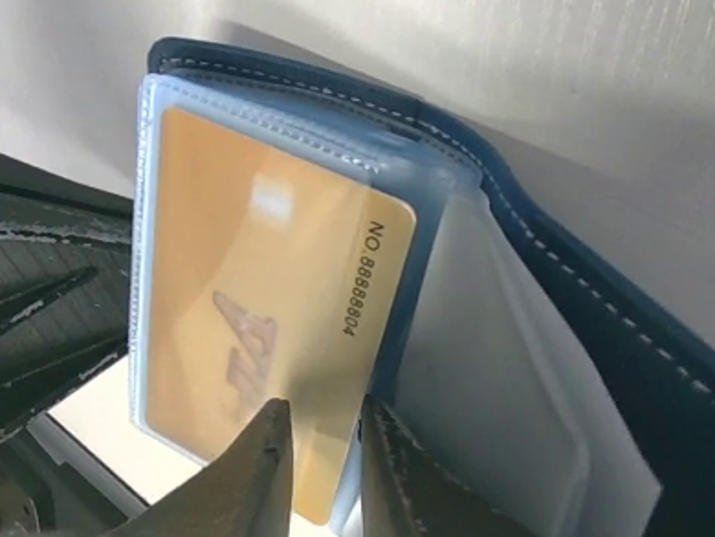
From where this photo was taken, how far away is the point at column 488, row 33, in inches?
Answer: 5.0
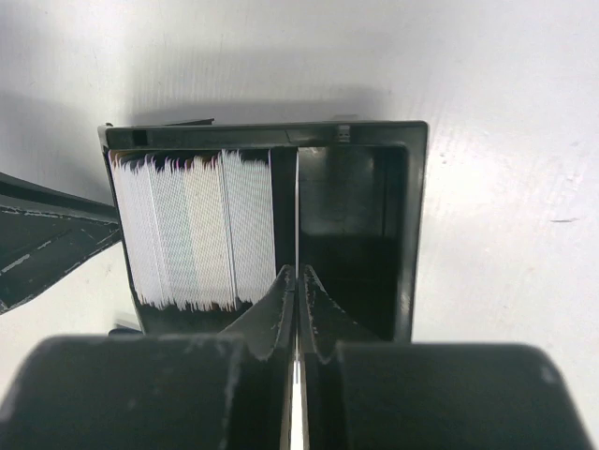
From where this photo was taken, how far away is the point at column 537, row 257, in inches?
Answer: 8.9
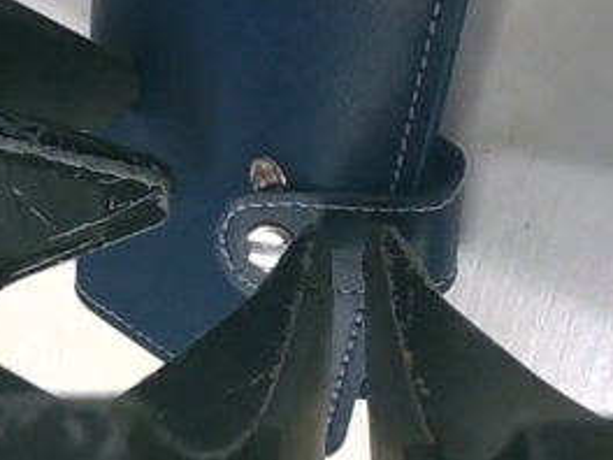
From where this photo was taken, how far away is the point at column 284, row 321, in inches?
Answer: 4.2
